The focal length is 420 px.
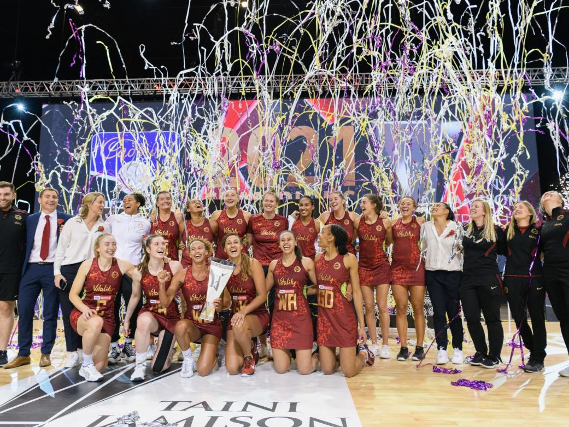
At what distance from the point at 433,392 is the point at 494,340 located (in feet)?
3.27

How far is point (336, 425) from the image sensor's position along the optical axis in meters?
2.17

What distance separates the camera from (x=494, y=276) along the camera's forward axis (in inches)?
135

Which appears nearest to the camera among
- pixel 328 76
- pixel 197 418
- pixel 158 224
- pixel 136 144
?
pixel 197 418

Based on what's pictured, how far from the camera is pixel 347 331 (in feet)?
10.2

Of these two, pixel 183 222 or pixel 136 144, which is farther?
pixel 136 144

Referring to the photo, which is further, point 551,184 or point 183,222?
point 551,184

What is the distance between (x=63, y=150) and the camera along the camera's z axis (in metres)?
7.84

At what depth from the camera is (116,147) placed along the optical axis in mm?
7267

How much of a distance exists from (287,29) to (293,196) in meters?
2.86

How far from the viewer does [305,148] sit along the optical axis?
717 cm

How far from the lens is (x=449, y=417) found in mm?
2332

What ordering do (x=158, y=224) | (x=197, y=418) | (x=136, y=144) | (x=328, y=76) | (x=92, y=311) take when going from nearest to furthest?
(x=197, y=418), (x=92, y=311), (x=158, y=224), (x=136, y=144), (x=328, y=76)

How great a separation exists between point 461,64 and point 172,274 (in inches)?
152

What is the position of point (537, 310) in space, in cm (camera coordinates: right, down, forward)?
(200, 77, 333)

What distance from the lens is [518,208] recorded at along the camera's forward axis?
3.42 meters

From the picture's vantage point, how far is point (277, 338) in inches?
126

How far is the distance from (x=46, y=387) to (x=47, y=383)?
4.6 inches

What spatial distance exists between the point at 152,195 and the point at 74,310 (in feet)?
9.42

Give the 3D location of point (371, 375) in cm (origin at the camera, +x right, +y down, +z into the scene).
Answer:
(66, 124, 321)

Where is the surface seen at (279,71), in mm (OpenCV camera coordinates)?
(-96, -2773, 8219)

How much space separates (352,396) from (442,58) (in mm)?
4099

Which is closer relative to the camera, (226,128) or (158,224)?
(158,224)
